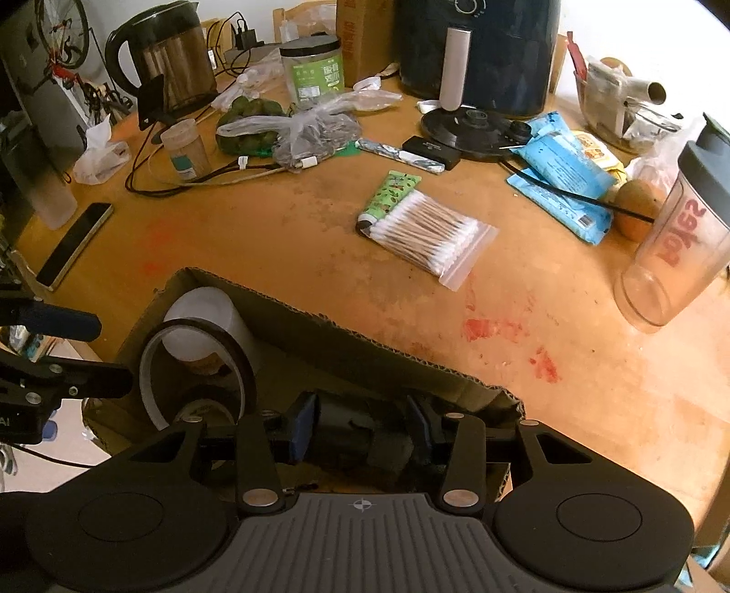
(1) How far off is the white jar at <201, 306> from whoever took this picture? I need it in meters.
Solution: 0.196 metres
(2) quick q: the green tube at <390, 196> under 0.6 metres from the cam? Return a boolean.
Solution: true
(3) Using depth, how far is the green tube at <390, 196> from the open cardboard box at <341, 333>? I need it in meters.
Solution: 0.187 metres
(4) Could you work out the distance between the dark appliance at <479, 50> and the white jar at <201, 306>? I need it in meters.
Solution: 0.484 metres
